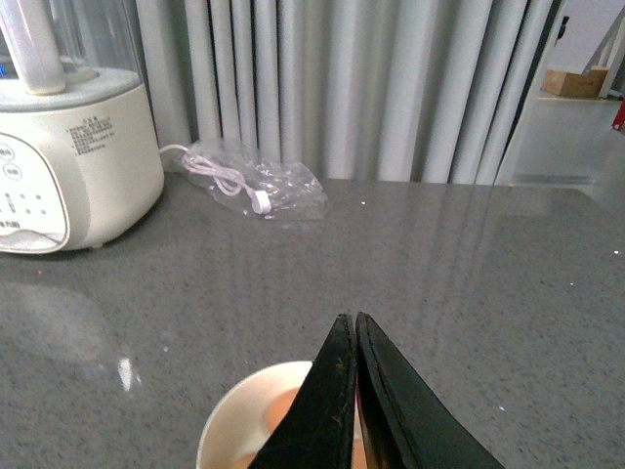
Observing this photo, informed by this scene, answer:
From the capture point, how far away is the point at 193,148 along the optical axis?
24.44 inches

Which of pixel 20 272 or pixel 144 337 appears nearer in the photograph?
pixel 144 337

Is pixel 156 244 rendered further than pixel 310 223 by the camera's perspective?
No

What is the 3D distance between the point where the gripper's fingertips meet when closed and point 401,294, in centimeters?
32.0

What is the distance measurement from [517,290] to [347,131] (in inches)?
13.85

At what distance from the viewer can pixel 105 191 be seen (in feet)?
1.361

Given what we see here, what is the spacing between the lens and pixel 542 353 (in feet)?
1.119

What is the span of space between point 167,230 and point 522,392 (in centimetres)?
43.0

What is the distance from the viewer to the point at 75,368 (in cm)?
31.4

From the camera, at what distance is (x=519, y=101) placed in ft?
1.948

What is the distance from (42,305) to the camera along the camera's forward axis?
377 millimetres

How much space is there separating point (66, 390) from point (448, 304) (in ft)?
1.135

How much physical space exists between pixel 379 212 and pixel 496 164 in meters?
0.243

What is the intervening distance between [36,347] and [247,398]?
215 millimetres

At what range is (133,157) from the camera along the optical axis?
1.479 feet

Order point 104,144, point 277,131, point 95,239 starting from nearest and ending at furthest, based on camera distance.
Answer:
point 104,144, point 95,239, point 277,131

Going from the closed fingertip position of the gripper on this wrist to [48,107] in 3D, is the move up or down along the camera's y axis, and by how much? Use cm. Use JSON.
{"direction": "up", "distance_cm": 14.3}

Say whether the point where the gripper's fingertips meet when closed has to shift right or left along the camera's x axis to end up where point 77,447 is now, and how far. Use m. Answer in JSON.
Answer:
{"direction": "left", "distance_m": 0.167}

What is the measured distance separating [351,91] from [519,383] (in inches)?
17.75

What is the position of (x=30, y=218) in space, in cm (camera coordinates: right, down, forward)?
(-28.5, -2.1, 38.8)

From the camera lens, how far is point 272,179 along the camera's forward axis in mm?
538

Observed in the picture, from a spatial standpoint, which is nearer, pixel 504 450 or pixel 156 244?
pixel 504 450

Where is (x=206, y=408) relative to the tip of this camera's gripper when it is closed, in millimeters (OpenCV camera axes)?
(-87, 103, 185)

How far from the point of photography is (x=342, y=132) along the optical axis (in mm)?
628

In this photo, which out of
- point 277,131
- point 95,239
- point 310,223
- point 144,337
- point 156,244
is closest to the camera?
point 144,337

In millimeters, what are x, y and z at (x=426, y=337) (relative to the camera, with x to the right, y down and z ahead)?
(103, 90, 354)

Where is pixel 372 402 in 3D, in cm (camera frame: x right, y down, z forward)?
(1.2, 3.3, 7.9)
